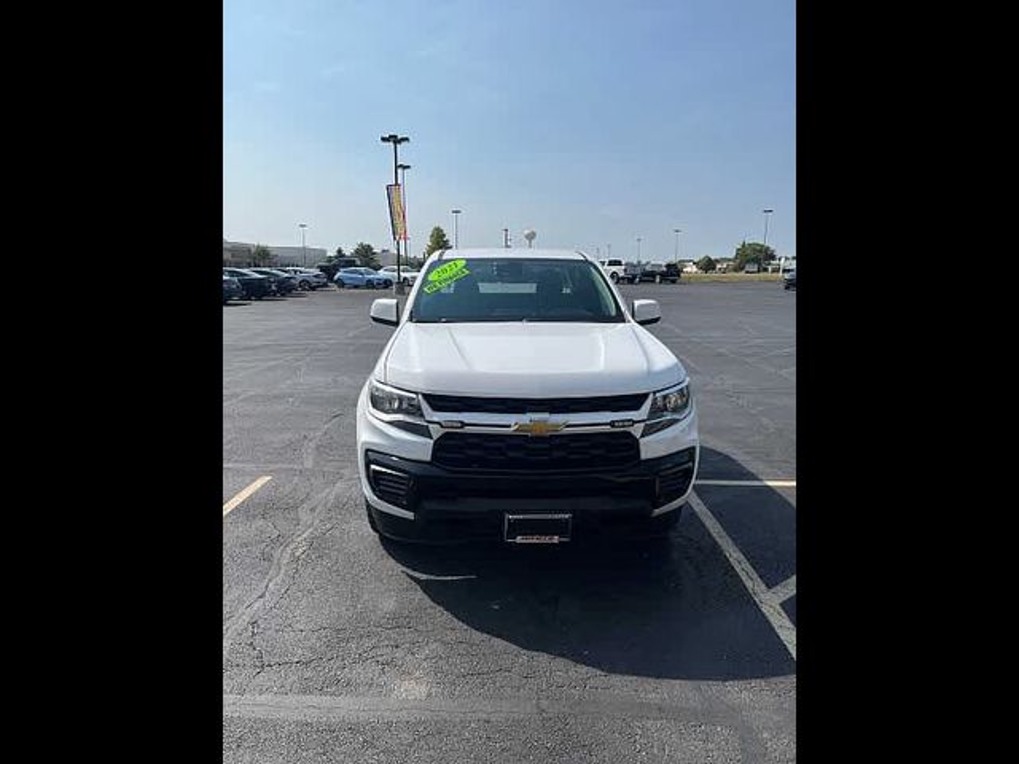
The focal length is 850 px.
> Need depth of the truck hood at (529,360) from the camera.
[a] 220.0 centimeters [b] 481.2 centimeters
b
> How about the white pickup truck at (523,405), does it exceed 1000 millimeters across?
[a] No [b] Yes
b
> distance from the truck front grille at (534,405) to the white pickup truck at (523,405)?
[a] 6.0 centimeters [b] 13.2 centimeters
a
